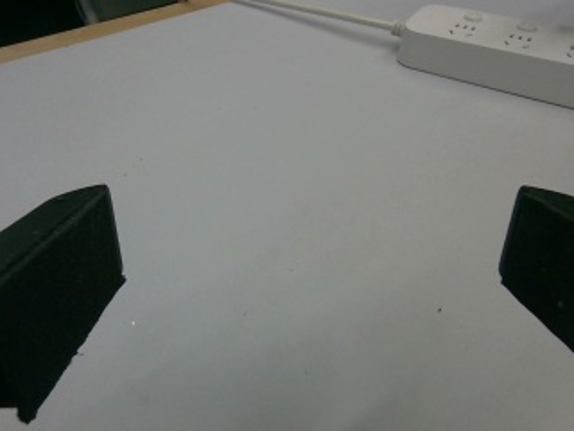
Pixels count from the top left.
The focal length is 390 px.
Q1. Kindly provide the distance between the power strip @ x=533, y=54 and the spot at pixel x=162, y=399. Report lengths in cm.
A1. about 33.1 cm

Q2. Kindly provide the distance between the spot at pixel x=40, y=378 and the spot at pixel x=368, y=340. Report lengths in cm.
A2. about 13.5 cm

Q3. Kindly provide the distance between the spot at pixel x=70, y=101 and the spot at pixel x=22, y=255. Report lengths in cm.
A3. about 32.3 cm

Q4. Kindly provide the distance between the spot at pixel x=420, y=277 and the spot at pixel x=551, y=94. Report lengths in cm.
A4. about 20.8 cm

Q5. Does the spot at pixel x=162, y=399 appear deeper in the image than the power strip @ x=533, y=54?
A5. no

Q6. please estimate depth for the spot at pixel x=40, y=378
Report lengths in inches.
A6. about 2.5 in

